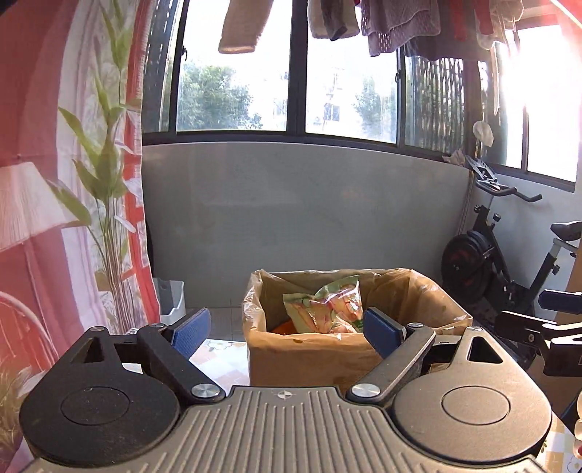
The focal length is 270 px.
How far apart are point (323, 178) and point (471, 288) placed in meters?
1.19

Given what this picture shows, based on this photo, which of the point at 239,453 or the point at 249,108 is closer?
the point at 239,453

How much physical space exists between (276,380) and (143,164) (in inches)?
54.61

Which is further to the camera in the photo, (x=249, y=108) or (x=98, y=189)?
(x=249, y=108)

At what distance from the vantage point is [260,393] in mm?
61

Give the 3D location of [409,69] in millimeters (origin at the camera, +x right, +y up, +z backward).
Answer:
(903, 1292, -1518)

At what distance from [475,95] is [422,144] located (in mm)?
768

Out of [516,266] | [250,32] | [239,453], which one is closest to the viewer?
[239,453]

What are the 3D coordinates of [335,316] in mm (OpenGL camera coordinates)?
(74, -101, -385)

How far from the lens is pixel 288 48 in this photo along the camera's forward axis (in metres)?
1.35

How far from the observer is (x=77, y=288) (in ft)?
1.41

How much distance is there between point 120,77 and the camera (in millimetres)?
489

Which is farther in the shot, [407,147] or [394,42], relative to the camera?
[407,147]

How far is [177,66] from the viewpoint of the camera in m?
1.24

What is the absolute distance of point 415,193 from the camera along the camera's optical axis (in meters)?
1.64

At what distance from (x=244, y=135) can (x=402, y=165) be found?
0.99m

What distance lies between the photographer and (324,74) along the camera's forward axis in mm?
1434

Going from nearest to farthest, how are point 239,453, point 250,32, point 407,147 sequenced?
point 239,453, point 250,32, point 407,147

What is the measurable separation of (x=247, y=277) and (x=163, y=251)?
519mm

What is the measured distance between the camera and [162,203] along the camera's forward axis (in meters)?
1.36

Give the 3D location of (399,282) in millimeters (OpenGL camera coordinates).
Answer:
(209, -64, -464)

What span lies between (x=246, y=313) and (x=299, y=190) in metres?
1.25

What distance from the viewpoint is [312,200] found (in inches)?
60.20
